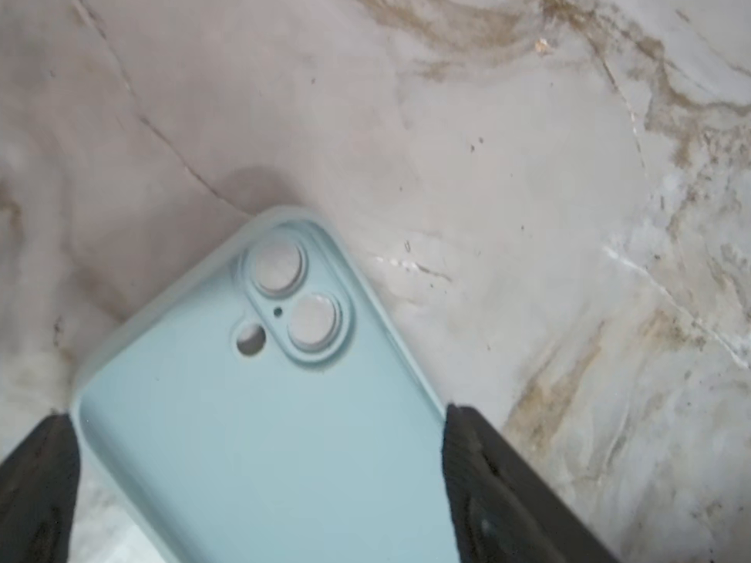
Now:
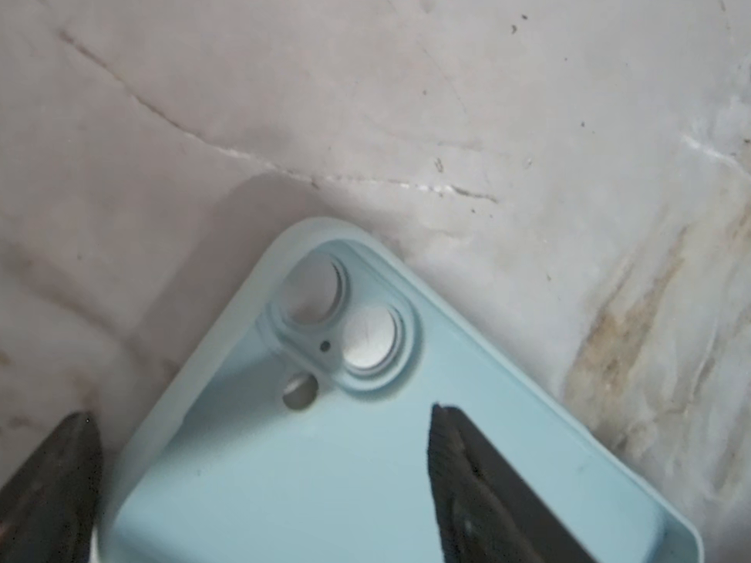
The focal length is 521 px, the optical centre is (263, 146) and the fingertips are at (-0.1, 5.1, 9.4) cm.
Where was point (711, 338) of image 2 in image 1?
[623, 418]
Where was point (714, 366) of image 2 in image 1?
[625, 444]
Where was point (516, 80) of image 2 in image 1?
[472, 187]
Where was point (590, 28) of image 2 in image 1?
[532, 153]
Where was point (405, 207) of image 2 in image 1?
[378, 276]
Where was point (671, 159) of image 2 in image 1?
[594, 264]
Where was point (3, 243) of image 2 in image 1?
[80, 265]
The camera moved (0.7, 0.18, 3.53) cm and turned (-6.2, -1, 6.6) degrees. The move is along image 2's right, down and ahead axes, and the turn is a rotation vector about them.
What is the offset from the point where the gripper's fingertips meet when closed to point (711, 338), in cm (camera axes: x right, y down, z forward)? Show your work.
Same point in image 1: (623, 418)
Lens distortion: small
With the camera's turn undone = (623, 418) rotated by (6.2, 1, -6.6) degrees = (645, 311)
Parallax in x = 645 − 711 = -66 px
Pixels from centre = 645 − 263 = 382 px
Depth = (focal length × move right − pixels from centre × move ahead) ÷ parallax = (521 × 0.7 − 382 × 3.53) ÷ (-66) = (364.7 − 1348.46) ÷ (-66) = -983.76 ÷ (-66) = 14.9 cm
Right of the camera ≈ 12.8 cm
Down from the camera ≈ 5.1 cm
Offset = (right, down, depth) − fingertips = (12.8, 5.1, 14.9) − (-0.1, 5.1, 9.4) = (12.9, 0.0, 5.5) cm
Would the fingertips close on that exact spot? no
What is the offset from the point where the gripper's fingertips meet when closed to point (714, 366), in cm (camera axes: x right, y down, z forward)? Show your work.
Same point in image 1: (625, 444)
Lens distortion: small
With the camera's turn undone = (625, 444) rotated by (6.2, 1, -6.6) degrees = (648, 335)
Parallax in x = 648 − 714 = -66 px
Pixels from centre = 648 − 263 = 385 px
Depth = (focal length × move right − pixels from centre × move ahead) ÷ parallax = (521 × 0.7 − 385 × 3.53) ÷ (-66) = (364.7 − 1359.05) ÷ (-66) = -994.35 ÷ (-66) = 15.1 cm
Right of the camera ≈ 13.1 cm
Down from the camera ≈ 5.9 cm
Offset = (right, down, depth) − fingertips = (13.1, 5.9, 15.1) − (-0.1, 5.1, 9.4) = (13.2, 0.8, 5.7) cm
Would the fingertips close on that exact spot? no
